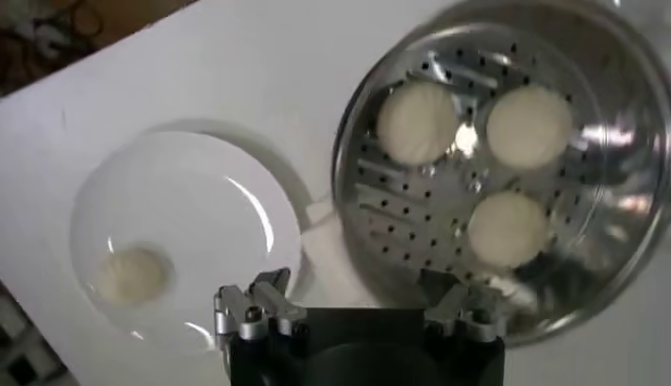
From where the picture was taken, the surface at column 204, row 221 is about 47.7 cm away.
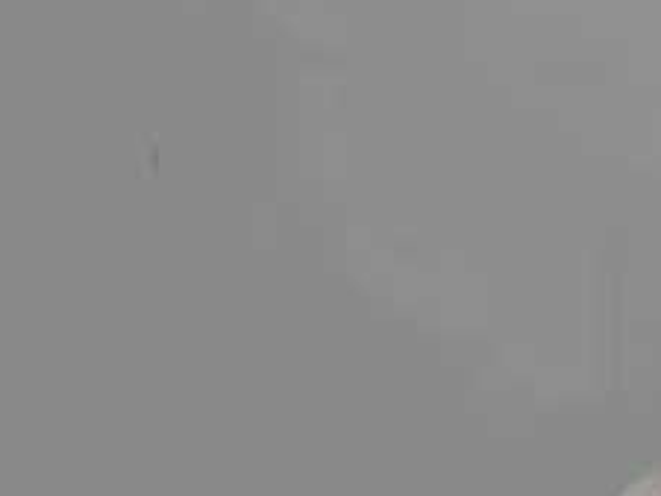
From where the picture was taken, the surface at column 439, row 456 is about 46.1 cm away.
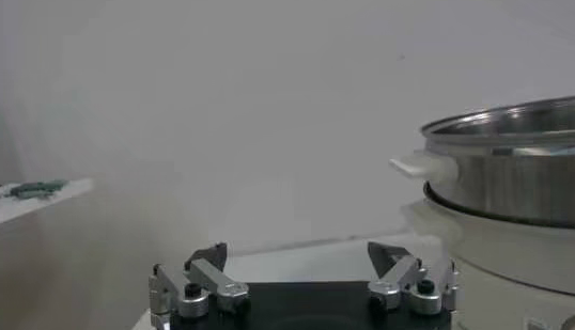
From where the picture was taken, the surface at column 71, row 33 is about 64.3 cm away.
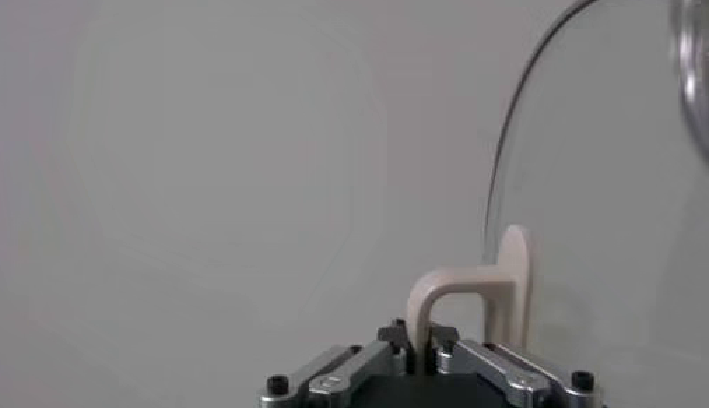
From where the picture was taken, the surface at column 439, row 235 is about 54.5 cm away.
